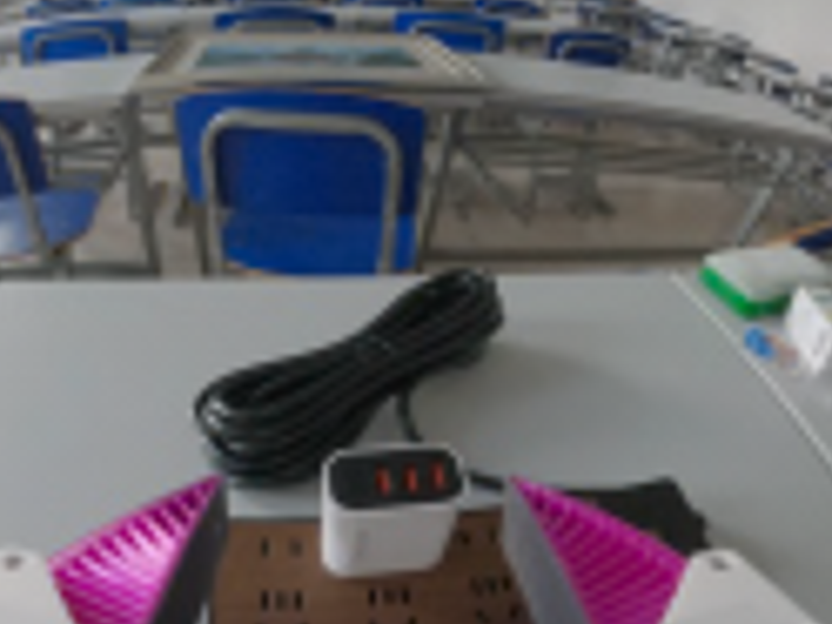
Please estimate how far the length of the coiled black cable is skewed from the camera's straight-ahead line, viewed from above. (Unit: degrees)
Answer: 40 degrees
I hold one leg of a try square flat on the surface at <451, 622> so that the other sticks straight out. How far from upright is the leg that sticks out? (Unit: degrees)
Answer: 1 degree
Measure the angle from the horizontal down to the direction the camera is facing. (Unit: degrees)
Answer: 36 degrees
